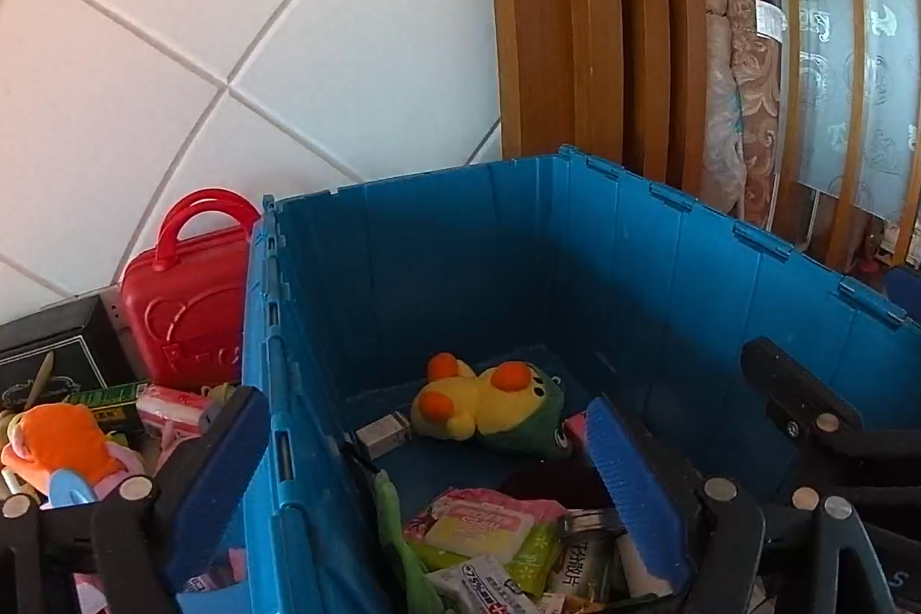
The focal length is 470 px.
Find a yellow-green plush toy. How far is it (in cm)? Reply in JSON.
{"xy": [510, 406], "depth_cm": 48.4}
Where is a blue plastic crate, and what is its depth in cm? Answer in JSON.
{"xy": [569, 264], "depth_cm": 59.9}
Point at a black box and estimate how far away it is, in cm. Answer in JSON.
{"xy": [76, 328], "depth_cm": 51.2}
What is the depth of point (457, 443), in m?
0.528
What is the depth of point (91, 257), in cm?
59.7
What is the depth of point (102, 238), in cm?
59.6
